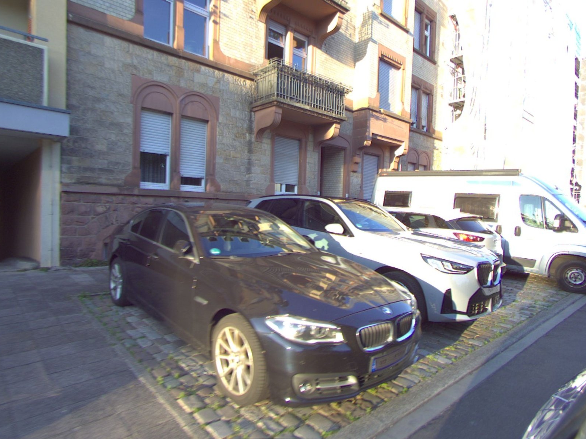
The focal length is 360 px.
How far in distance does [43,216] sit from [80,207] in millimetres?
655

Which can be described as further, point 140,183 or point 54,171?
point 140,183

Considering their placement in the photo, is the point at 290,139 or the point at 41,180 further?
the point at 290,139

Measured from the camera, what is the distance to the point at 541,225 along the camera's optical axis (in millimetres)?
9578

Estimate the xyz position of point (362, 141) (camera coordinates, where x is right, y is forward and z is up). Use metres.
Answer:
(2.46, 13.15, 2.68)

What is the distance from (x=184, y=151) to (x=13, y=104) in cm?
378

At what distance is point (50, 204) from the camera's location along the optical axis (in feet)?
22.7

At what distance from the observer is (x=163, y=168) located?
30.7 ft

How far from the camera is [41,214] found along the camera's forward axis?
22.3 feet

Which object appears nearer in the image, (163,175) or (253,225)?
(253,225)

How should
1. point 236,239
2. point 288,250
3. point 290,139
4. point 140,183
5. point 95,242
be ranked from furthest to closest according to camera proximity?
point 290,139, point 140,183, point 95,242, point 236,239, point 288,250

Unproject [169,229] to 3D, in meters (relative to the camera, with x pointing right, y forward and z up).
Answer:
(-1.41, 4.08, -0.12)

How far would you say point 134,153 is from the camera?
804 centimetres

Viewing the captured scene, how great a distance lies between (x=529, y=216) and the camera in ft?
30.9

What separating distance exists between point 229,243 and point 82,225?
4.33m

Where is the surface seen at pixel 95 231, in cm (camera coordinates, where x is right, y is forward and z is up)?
(-415, 743, -25)

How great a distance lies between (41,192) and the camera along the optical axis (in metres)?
6.84

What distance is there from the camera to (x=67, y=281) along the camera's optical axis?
5.95m

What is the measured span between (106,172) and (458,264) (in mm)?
6958

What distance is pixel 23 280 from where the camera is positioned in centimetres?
582

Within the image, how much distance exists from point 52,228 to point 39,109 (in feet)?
7.37

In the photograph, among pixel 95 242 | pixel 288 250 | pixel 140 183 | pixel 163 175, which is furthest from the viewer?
pixel 163 175

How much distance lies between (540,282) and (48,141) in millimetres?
10767
